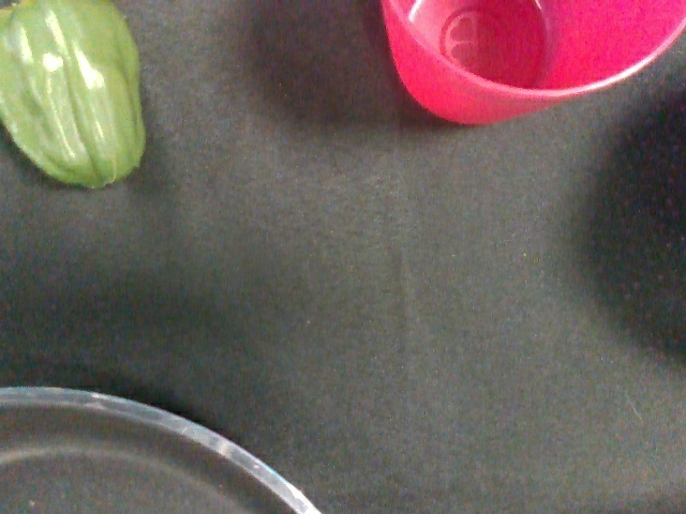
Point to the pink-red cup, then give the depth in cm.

(515, 55), 22.6 centimeters

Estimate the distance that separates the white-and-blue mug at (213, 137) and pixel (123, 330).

I can't tell, because I don't see any white-and-blue mug.

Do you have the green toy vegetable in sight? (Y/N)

Y

